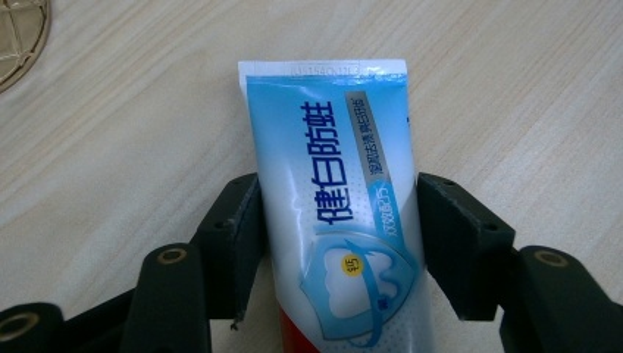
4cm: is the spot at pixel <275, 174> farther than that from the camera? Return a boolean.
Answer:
True
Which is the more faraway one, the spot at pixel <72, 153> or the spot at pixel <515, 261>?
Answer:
The spot at pixel <72, 153>.
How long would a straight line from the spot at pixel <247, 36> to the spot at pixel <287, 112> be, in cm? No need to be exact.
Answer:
5cm.
